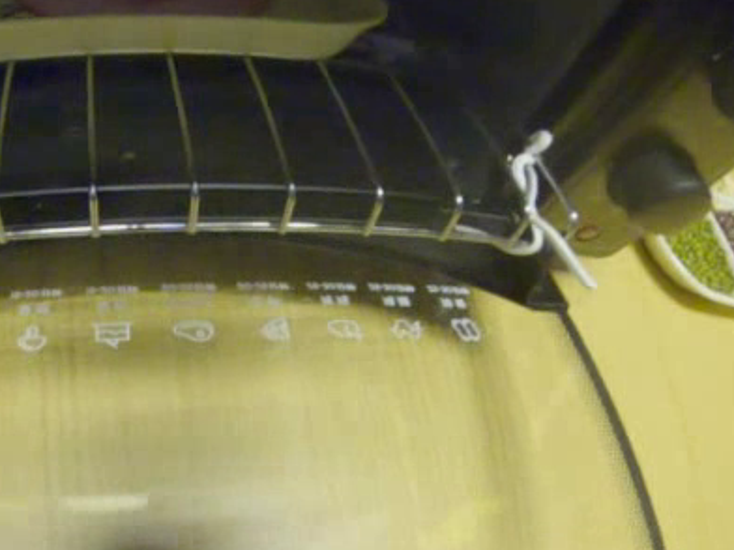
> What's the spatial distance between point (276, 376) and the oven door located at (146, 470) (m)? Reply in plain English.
The estimated distance from the oven door located at (146, 470) to point (276, 376) is 0.053 m.
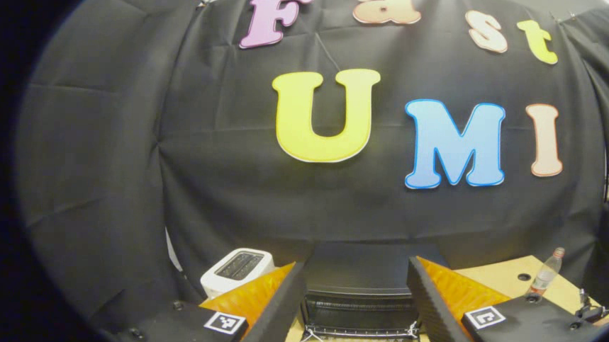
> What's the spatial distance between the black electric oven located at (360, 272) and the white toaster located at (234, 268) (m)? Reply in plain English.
The estimated distance from the white toaster located at (234, 268) to the black electric oven located at (360, 272) is 0.335 m.
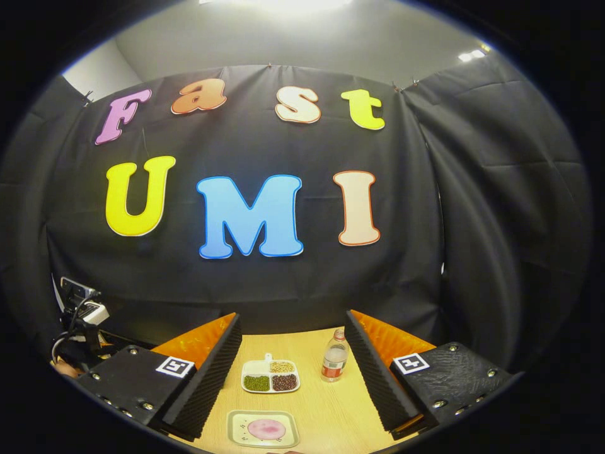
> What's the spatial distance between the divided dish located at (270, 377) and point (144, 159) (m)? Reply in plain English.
The estimated distance from point (144, 159) to the divided dish located at (270, 377) is 0.901 m.
